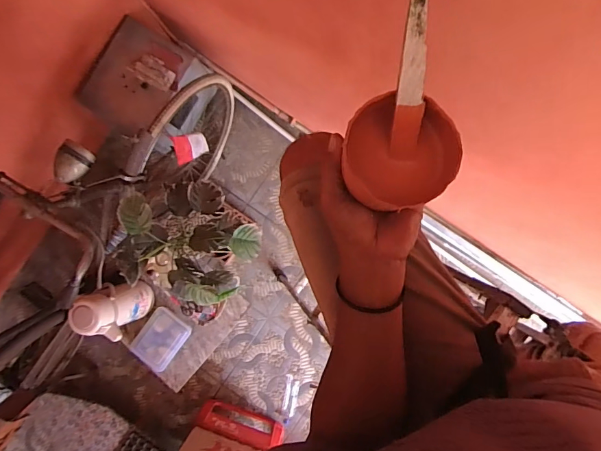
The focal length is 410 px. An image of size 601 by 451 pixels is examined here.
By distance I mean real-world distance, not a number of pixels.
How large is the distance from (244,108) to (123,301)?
105.9 cm

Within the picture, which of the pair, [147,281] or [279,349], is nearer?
[147,281]

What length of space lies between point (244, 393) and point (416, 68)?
195.0 centimetres

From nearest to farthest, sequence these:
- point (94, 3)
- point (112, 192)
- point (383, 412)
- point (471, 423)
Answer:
point (471, 423)
point (383, 412)
point (112, 192)
point (94, 3)

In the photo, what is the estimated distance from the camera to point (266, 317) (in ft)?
6.587

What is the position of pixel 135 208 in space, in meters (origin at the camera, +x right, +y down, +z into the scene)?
(-0.478, -0.051, 1.169)

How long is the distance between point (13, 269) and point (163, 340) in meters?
1.011

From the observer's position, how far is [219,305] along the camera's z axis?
67.24 inches

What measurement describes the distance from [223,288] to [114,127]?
0.940 meters

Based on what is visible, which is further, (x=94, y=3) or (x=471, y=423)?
(x=94, y=3)

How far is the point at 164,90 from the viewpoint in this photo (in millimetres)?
1647

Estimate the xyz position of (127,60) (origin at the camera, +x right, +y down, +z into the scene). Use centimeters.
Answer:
(-72.1, -68.7, 168.4)

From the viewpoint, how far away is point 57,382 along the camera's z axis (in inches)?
70.99

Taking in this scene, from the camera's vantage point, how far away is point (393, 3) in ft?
2.383

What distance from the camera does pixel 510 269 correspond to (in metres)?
1.886

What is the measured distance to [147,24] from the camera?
1.761 meters

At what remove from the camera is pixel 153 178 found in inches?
65.54

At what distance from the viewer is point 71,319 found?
4.486ft

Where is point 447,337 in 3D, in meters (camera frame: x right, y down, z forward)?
(0.176, 0.135, 0.501)

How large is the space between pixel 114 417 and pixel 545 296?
2040 mm

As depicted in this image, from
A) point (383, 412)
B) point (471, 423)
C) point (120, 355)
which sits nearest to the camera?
point (471, 423)

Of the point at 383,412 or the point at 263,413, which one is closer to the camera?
the point at 383,412

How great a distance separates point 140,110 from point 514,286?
1832mm
